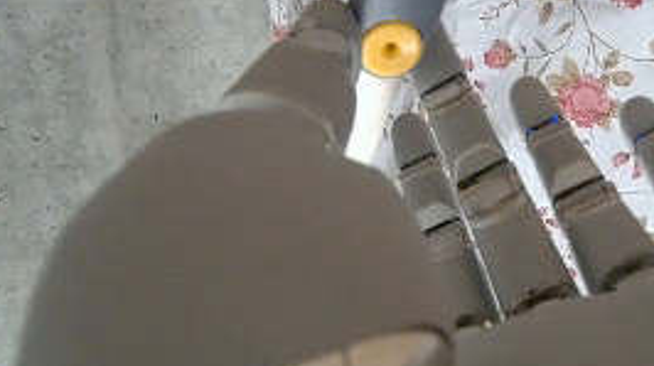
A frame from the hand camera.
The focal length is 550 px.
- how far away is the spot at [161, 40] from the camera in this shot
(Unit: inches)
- roughly 38.8 in
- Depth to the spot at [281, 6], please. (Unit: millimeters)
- roughly 958 mm
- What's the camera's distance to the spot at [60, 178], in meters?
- roughly 0.945 m
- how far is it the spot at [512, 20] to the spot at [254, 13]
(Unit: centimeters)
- roughly 58.3 cm
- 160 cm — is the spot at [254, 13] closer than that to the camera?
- yes
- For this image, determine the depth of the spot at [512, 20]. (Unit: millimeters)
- roughly 620 mm
